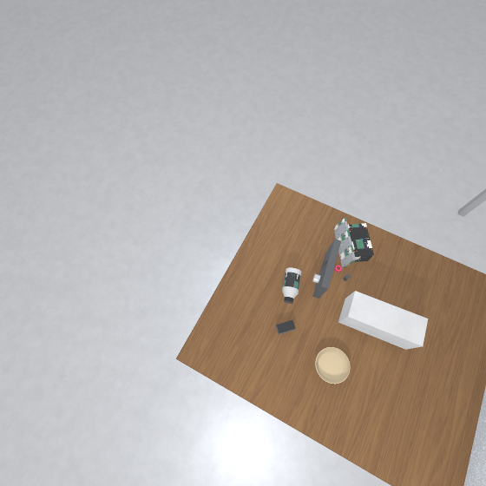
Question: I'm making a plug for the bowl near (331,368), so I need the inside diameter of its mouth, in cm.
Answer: 10 centimeters

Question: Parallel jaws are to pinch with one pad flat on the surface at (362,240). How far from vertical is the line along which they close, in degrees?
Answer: 0°

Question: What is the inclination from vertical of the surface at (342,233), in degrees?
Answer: 13°

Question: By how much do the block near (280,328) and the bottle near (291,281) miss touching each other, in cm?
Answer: 5 centimeters

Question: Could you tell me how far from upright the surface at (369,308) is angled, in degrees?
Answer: 90°

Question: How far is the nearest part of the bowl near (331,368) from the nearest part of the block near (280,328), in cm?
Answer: 9 centimeters

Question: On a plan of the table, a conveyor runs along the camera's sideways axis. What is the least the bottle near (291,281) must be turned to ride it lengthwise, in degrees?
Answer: 77°

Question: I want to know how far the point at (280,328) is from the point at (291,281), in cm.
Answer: 15 centimeters

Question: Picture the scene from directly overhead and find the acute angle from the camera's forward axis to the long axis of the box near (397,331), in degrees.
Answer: 66°

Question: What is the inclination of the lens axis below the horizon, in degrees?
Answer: 67°

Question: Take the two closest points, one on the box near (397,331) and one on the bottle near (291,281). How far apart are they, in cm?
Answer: 15 centimeters

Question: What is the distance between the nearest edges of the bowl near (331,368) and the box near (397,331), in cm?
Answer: 8 centimeters

